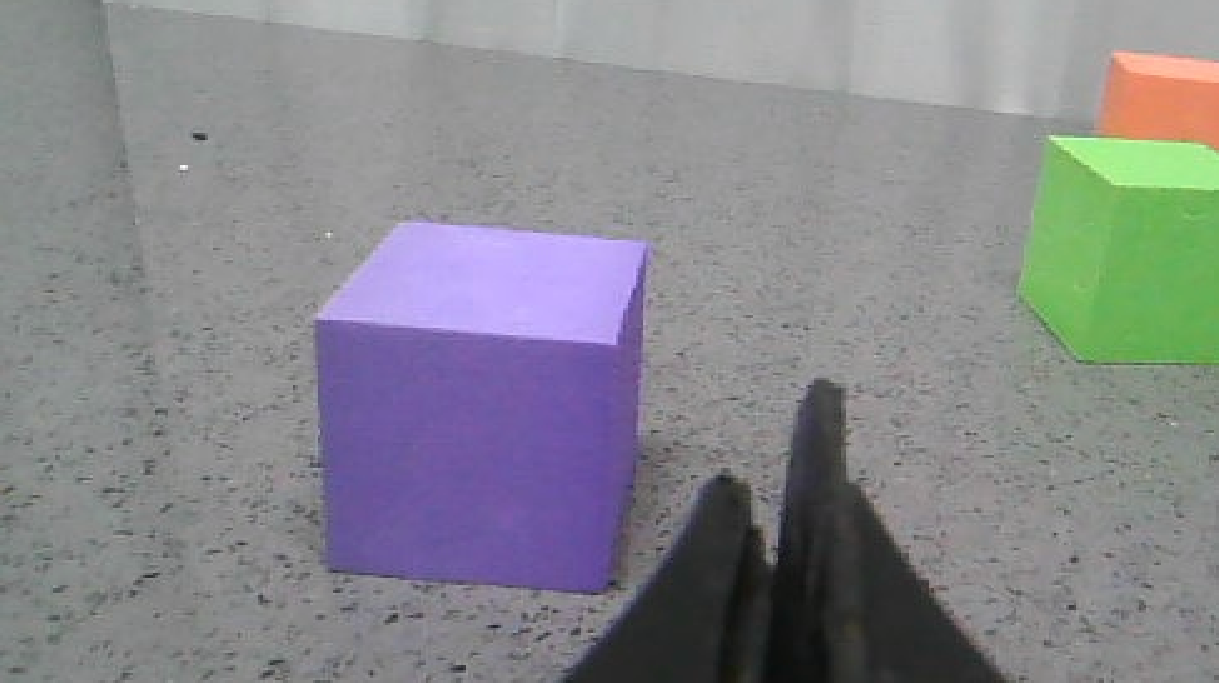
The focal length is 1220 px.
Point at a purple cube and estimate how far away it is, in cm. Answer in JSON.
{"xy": [481, 401], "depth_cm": 24.6}
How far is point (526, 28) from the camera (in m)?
0.757
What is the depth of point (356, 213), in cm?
46.9
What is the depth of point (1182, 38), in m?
0.727
